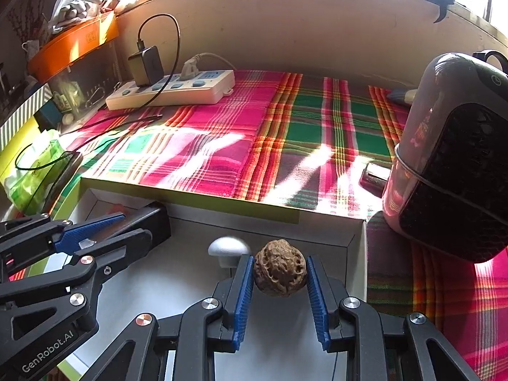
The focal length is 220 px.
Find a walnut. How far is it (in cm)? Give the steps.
Location: (280, 265)
Endpoints: (280, 296), (281, 239)
Size in pixels = √((281 - 280)² + (296 - 239)²) = 57 px
Actual size ≈ 2.9 cm
Distance from the camera = focal length × actual size / size in pixels = 220 × 2.9 / 57 = 11.2 cm
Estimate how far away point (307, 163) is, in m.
0.194
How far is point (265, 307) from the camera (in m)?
0.124
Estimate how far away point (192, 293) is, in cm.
12.8
